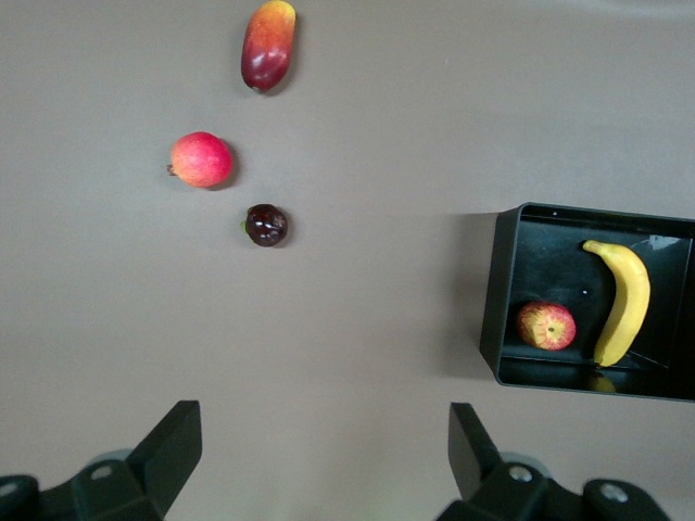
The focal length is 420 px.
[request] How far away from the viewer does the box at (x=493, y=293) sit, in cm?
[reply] Roughly 61.1 centimeters.
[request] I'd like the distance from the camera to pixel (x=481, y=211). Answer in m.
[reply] It's roughly 0.632 meters from the lens.
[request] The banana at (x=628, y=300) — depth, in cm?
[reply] 60.8 centimeters, roughly.
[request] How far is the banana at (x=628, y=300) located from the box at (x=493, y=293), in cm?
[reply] Just about 19.7 centimeters.
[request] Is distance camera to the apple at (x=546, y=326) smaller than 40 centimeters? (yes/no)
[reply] no
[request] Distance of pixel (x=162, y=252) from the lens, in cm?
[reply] The camera is 63.8 centimeters from pixel (x=162, y=252).
